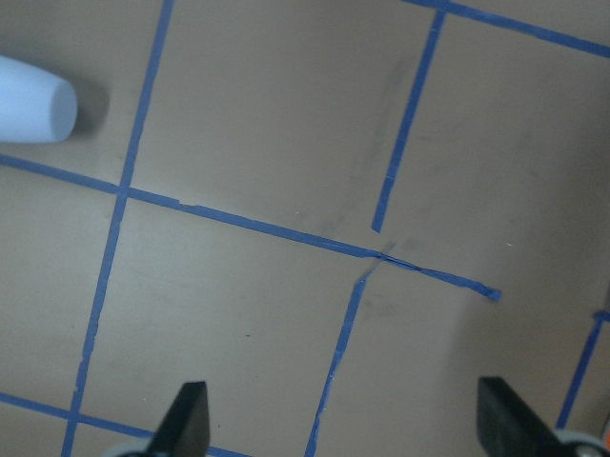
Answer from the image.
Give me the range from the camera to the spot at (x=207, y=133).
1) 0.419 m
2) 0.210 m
1
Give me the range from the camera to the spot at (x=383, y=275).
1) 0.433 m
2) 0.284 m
1
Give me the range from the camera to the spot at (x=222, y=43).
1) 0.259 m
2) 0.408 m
2
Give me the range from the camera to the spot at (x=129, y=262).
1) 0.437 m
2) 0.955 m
1
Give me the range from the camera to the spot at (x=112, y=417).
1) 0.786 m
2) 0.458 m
2
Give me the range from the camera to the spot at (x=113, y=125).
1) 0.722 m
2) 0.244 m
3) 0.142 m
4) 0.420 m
4
